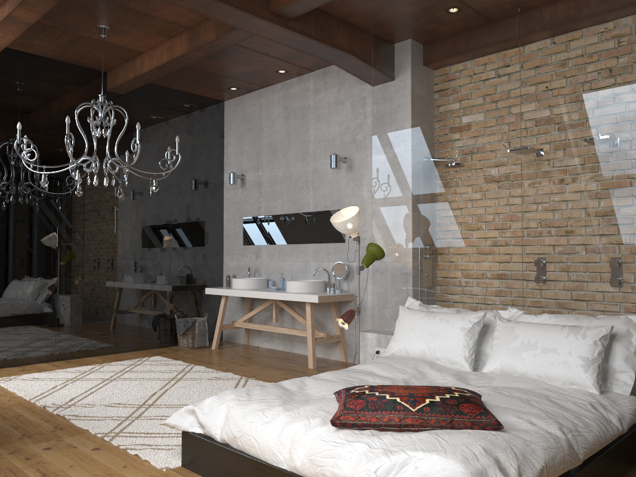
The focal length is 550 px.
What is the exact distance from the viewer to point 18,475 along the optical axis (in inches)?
114

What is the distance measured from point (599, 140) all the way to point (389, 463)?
273 centimetres

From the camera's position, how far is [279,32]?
470 centimetres

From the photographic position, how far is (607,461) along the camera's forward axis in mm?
2692

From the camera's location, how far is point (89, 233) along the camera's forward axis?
6.38 meters

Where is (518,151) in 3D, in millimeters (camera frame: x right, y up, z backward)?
(1489, 649, -4096)

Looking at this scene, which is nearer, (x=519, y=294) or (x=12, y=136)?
(x=519, y=294)

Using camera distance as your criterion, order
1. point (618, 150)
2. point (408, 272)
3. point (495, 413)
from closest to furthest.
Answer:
point (495, 413), point (618, 150), point (408, 272)

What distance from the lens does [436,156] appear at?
4587mm

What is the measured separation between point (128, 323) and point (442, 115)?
14.6 feet

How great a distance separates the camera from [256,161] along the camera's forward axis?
7264 mm

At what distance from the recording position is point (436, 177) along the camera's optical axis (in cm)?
459

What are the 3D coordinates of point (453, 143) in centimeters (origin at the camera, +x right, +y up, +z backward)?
(110, 77, -448)

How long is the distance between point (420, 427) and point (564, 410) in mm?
860

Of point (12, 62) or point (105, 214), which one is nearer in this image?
point (12, 62)

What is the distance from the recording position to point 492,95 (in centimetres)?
426

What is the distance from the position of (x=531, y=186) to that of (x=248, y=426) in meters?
2.66

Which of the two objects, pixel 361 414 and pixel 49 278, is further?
pixel 49 278

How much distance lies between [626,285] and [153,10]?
4414mm

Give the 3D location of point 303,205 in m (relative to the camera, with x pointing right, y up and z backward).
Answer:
(-0.18, 0.39, -6.61)

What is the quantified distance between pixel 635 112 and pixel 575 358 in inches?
64.9

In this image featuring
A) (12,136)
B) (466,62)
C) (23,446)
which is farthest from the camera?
(12,136)

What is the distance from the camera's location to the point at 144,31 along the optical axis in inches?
212
